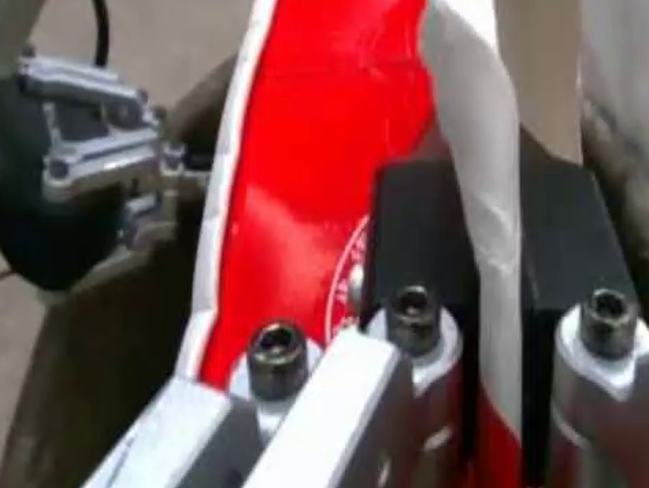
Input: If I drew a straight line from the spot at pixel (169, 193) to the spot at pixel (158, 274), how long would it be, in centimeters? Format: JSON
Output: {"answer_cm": 3.0}
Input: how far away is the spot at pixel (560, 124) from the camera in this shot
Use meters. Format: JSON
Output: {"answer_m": 0.150}
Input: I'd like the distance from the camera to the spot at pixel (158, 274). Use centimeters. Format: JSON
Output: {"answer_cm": 29.5}
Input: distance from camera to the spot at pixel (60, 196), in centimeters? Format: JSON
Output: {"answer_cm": 23.9}
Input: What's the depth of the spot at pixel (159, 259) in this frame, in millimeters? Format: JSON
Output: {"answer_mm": 293}
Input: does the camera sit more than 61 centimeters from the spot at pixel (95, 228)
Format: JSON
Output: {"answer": false}
